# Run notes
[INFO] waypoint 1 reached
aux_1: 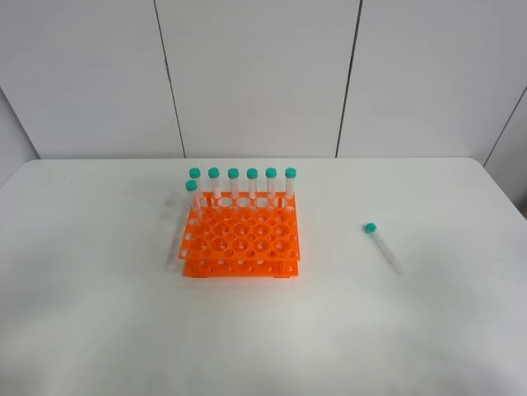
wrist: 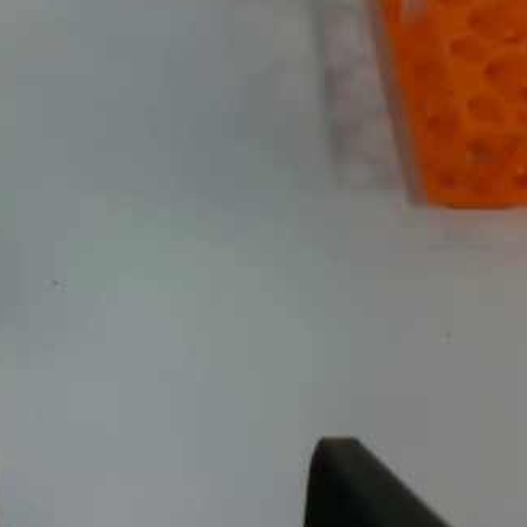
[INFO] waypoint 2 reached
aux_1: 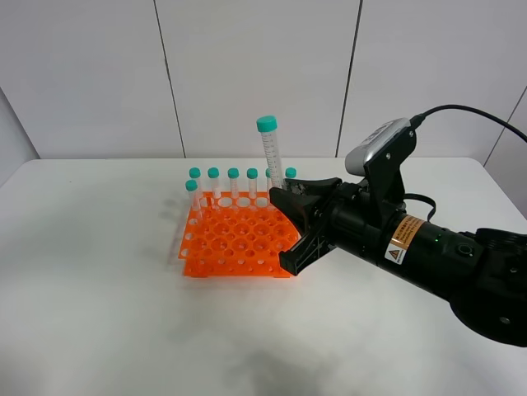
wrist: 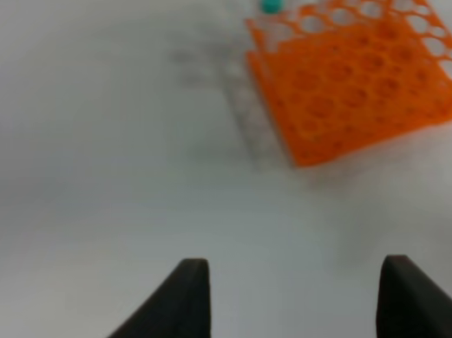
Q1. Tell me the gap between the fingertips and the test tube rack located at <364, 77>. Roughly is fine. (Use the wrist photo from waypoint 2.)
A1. 43 cm.

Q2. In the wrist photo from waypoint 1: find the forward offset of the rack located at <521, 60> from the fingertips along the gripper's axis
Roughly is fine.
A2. Something like 35 cm.

